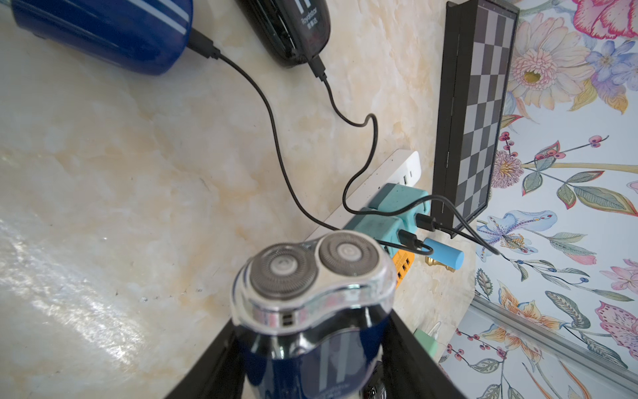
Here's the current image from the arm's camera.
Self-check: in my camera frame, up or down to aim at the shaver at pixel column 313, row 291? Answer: In the picture, up.
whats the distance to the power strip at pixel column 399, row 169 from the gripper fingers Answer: approx 20.4 centimeters
